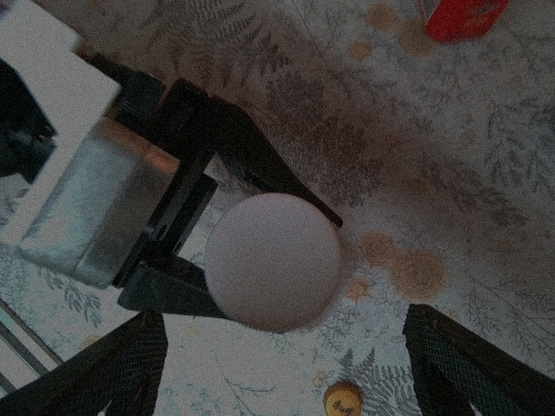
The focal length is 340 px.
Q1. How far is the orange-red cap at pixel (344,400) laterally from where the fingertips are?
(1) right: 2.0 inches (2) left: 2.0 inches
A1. (1)

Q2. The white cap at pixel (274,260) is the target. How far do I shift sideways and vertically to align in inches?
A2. Left: 0.1 inches and up: 0.7 inches

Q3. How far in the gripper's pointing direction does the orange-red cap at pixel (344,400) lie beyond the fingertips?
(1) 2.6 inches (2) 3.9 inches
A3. (2)

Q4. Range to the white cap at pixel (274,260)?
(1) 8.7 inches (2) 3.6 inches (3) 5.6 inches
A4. (2)

